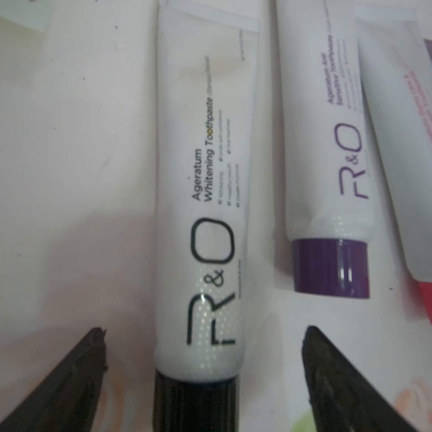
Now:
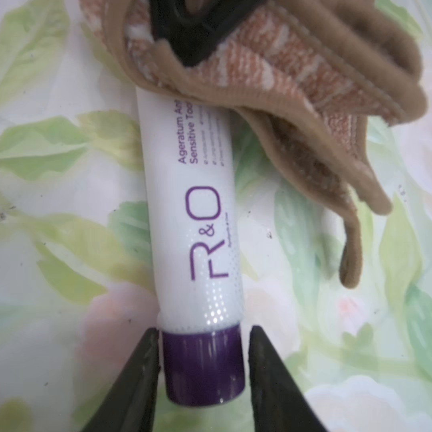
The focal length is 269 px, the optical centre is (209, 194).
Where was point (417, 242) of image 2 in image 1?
out of view
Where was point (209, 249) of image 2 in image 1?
moved
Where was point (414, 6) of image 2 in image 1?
out of view
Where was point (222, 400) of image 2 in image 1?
moved
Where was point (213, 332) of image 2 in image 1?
moved
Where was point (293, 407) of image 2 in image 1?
on the gripper
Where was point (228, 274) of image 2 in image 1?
moved
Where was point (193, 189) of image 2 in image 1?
moved
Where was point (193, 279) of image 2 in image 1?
moved
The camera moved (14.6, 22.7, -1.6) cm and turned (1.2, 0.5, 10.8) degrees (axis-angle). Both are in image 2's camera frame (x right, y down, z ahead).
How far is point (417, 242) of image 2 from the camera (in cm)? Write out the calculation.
Match in image 1: out of view, so can't triangulate
Depth ≈ 13.7 cm
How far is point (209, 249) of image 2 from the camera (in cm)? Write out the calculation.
Match in image 1: it moved, so can't triangulate
Depth ≈ 9.2 cm
